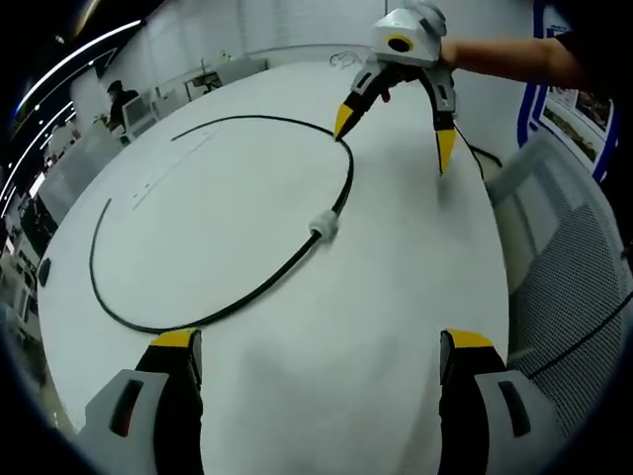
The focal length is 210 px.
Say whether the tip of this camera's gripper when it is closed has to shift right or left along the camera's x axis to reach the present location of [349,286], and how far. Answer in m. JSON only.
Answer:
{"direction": "right", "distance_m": 0.023}

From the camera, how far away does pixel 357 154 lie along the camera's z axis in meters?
0.31

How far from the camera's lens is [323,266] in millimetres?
196

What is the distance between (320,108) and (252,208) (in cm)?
37.7

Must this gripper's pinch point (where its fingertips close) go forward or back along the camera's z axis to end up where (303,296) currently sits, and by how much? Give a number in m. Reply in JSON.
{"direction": "forward", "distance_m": 0.063}

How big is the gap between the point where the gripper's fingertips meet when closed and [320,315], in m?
0.05

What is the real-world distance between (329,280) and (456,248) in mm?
148

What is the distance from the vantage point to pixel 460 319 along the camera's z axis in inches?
6.05

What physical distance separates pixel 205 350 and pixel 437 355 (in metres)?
0.20

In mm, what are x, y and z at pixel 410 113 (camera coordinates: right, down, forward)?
(246, -345, 453)

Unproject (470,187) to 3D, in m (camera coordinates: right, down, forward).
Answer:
(0.240, -0.085, 0.264)

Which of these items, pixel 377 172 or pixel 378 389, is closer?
pixel 378 389

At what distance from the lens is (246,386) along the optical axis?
0.13m

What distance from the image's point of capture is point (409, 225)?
22.2 centimetres

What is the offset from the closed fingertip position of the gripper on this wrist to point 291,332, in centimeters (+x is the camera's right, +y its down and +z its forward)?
(-2.7, 1.7, 4.4)

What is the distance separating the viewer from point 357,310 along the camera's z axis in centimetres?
16.9

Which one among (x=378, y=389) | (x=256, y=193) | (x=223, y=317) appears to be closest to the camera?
(x=378, y=389)

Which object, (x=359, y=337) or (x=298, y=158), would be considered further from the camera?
(x=298, y=158)

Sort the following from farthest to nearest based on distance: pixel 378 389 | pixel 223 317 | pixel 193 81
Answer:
pixel 193 81, pixel 223 317, pixel 378 389

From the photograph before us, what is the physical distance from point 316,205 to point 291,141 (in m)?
0.18

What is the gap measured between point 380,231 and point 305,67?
1495 mm

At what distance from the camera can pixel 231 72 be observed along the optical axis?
119.9 centimetres

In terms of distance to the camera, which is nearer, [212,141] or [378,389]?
[378,389]

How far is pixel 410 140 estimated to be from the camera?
0.35 m

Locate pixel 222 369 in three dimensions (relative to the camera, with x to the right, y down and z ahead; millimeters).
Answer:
(-83, 109, 138)

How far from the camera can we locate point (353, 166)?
0.930ft

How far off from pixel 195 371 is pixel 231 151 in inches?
14.62
